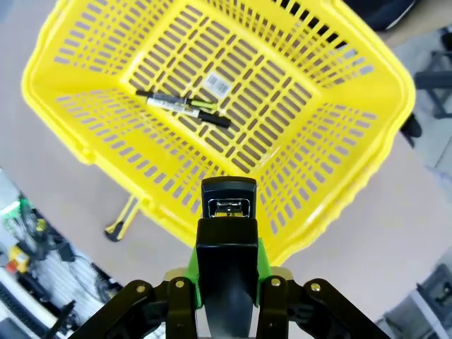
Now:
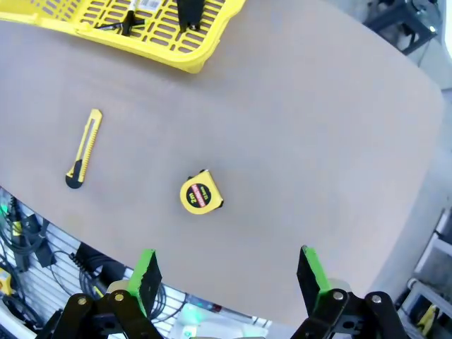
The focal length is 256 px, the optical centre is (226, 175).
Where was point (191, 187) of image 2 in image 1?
hidden
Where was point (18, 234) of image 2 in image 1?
[41, 229]
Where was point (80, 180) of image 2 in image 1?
[118, 237]
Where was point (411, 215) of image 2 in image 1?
hidden
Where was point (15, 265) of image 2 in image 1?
[33, 251]
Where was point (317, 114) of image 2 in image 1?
[341, 239]
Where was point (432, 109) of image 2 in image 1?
[441, 242]
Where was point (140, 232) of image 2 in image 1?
hidden
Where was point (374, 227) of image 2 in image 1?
hidden
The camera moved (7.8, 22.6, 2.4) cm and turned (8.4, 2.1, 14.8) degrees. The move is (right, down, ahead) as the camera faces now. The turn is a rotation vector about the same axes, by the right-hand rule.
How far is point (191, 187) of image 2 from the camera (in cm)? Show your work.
Same point in image 1: hidden, so can't triangulate
Depth ~ 38.8 cm
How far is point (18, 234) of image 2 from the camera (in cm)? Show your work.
Same point in image 1: (41, 229)
Lens distortion: too large to triangulate
Depth ~ 53.3 cm
